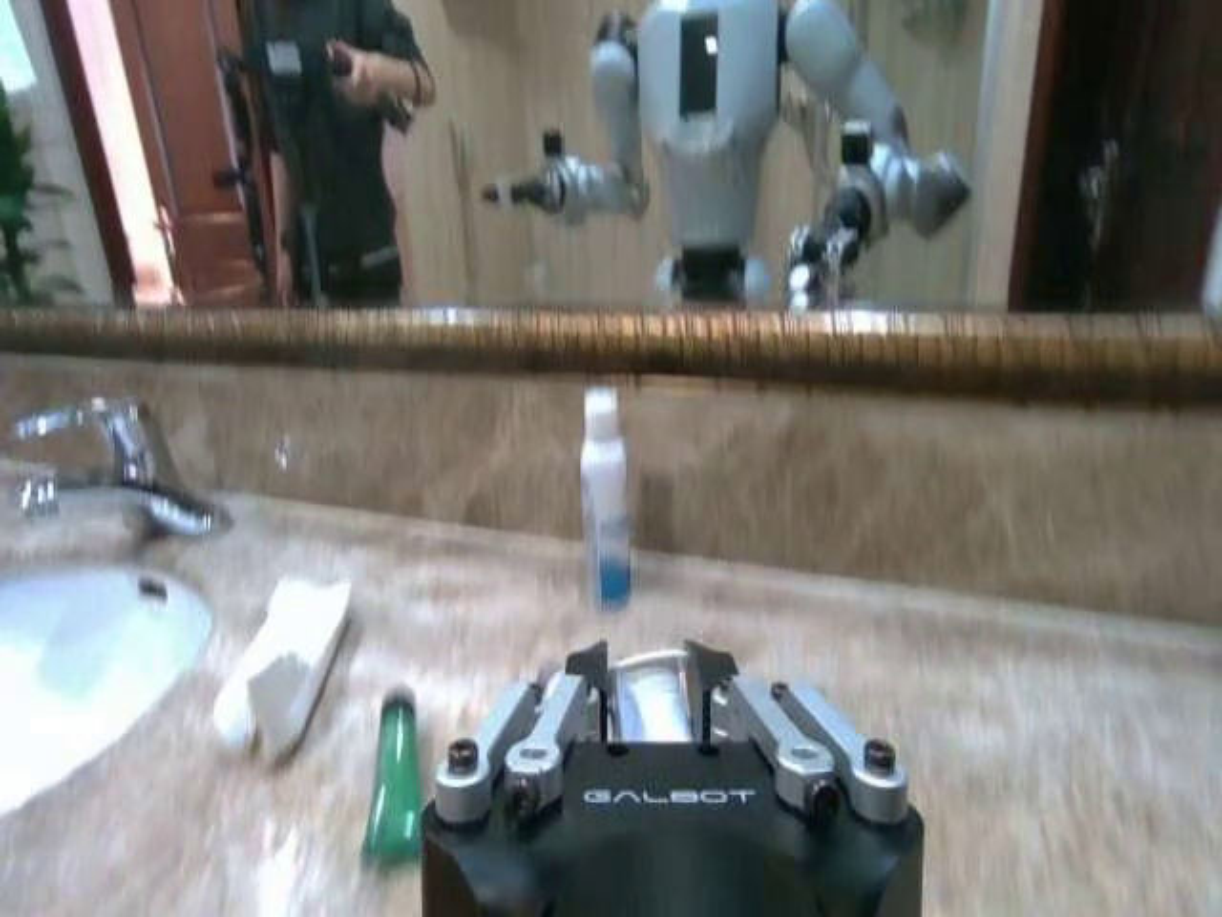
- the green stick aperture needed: 28 mm.
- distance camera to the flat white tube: 424 mm.
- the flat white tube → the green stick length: 107 mm.
